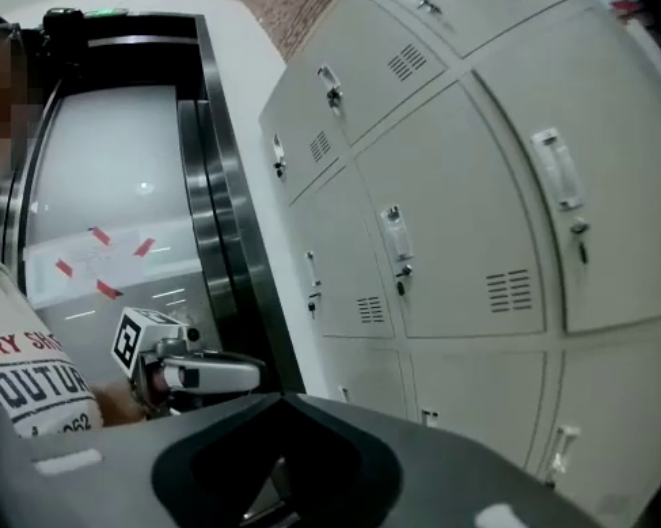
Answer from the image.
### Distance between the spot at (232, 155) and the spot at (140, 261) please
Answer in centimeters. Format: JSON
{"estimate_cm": 51.3}

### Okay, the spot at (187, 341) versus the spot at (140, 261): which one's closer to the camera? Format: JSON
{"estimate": "spot at (187, 341)"}

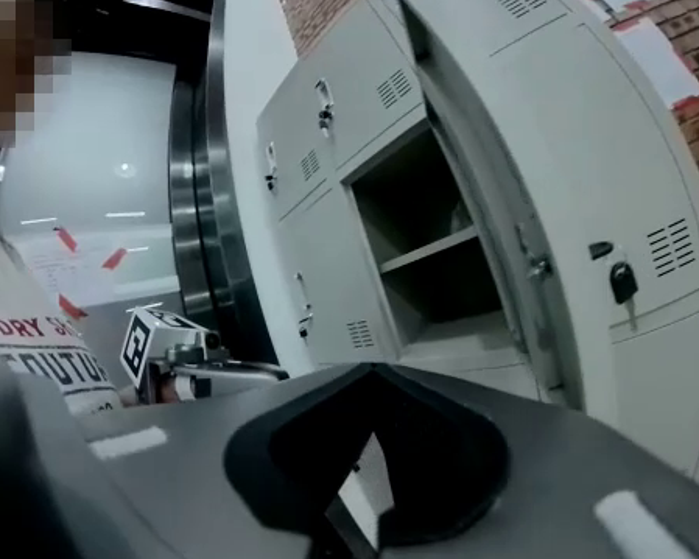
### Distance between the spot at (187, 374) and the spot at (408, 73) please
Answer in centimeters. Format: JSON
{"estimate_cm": 56.1}

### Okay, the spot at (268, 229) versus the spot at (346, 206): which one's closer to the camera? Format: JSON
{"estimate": "spot at (346, 206)"}

